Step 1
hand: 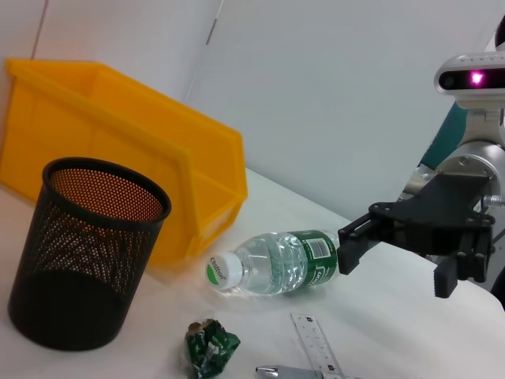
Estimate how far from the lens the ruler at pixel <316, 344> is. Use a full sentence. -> From the lens, the ruler at pixel <316, 344> is about 43.5 cm away.
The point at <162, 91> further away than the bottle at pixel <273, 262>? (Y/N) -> Y.
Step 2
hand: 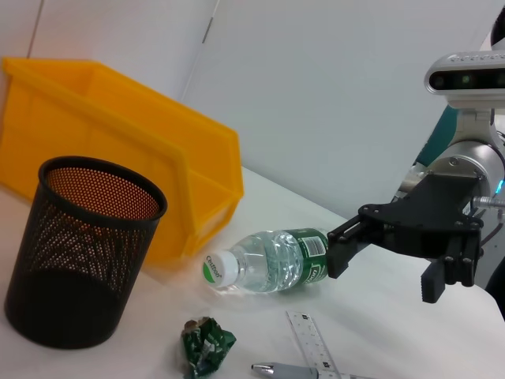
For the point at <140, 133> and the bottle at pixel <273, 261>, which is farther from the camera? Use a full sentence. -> As for the point at <140, 133> and the bottle at pixel <273, 261>, the farther away is the bottle at pixel <273, 261>.
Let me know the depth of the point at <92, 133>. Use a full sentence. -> From the viewpoint of this photo, the point at <92, 133> is 41.1 cm away.
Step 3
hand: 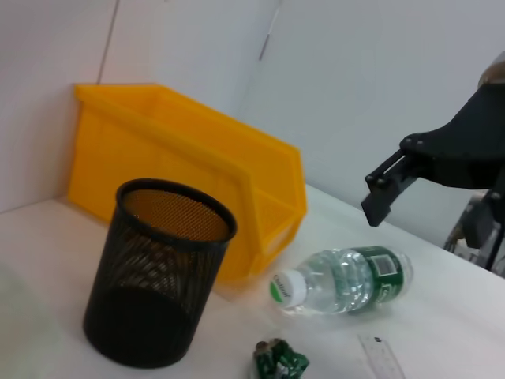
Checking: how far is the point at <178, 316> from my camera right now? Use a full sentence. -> Seen from the camera, the point at <178, 316> lies at a depth of 31.5 cm.
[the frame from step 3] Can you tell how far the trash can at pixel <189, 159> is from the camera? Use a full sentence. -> The z-distance from the camera to the trash can at pixel <189, 159> is 40.8 cm.
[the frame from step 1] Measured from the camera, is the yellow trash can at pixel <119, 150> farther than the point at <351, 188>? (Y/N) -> N.
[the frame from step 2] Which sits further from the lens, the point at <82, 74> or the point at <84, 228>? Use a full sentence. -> Comparing the point at <82, 74> and the point at <84, 228>, the more distant object is the point at <82, 74>.
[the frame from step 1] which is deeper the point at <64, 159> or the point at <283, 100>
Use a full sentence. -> Between the point at <64, 159> and the point at <283, 100>, the object deeper in the scene is the point at <283, 100>.
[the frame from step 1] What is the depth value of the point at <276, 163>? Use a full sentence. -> In camera coordinates, the point at <276, 163> has a depth of 83.3 cm.
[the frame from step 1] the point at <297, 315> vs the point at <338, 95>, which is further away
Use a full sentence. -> Depth comparison of the point at <297, 315> and the point at <338, 95>: the farther is the point at <338, 95>.
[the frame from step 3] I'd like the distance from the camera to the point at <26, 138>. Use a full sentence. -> The point at <26, 138> has a depth from the camera of 41.2 cm.
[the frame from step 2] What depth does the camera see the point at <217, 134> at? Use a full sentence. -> The z-distance from the camera to the point at <217, 134> is 51.2 cm.
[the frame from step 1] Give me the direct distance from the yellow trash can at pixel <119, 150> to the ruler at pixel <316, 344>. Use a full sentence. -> The real-world distance between the yellow trash can at pixel <119, 150> and the ruler at pixel <316, 344> is approximately 24.5 cm.
